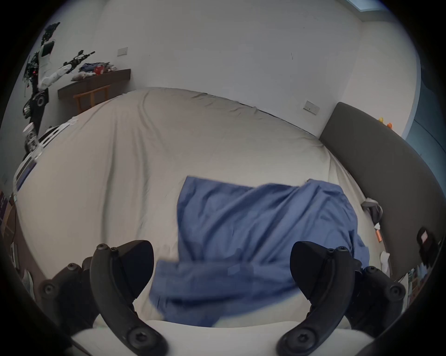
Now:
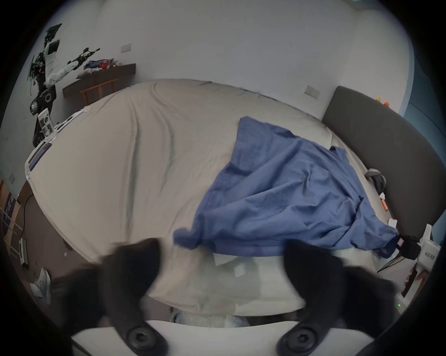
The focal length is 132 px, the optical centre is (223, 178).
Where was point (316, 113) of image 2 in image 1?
[314, 130]
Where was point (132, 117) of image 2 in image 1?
[110, 144]
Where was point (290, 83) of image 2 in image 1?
[289, 98]
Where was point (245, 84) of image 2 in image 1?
[241, 97]
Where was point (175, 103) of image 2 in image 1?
[159, 124]
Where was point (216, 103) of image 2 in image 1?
[206, 125]
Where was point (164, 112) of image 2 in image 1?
[144, 139]
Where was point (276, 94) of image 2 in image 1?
[273, 110]
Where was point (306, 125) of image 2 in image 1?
[303, 148]
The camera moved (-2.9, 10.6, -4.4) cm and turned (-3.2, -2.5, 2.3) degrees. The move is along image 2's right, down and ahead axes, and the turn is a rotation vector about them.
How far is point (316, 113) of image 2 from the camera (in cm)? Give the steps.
In image 1: (314, 130)
Lens distortion: too large to triangulate
Depth ~ 113.2 cm
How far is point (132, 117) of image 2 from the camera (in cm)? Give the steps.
In image 1: (110, 144)
Lens distortion: too large to triangulate
Depth ~ 36.8 cm
